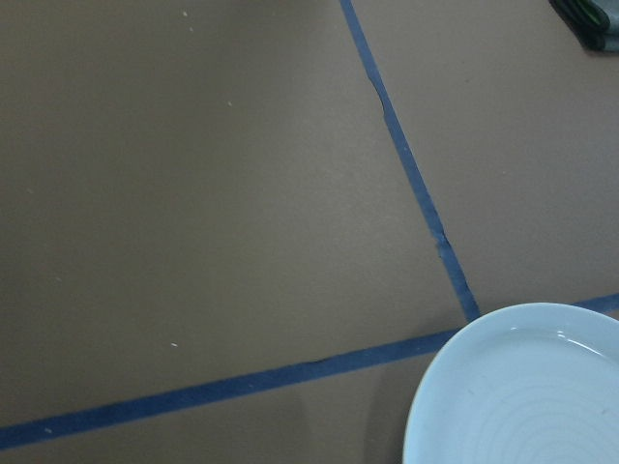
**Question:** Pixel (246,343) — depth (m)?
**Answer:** The depth of pixel (246,343) is 0.239 metres.

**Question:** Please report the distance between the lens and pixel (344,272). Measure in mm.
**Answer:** The distance from the camera to pixel (344,272) is 264 millimetres.

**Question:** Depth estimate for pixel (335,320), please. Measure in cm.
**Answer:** The camera sees pixel (335,320) at a depth of 25.0 centimetres.

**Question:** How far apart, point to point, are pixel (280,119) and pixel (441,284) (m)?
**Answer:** distance from pixel (280,119) to pixel (441,284) is roughly 0.152 metres

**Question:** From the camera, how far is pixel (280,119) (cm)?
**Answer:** The camera is separated from pixel (280,119) by 30.9 centimetres.

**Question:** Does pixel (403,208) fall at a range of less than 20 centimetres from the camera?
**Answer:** No.

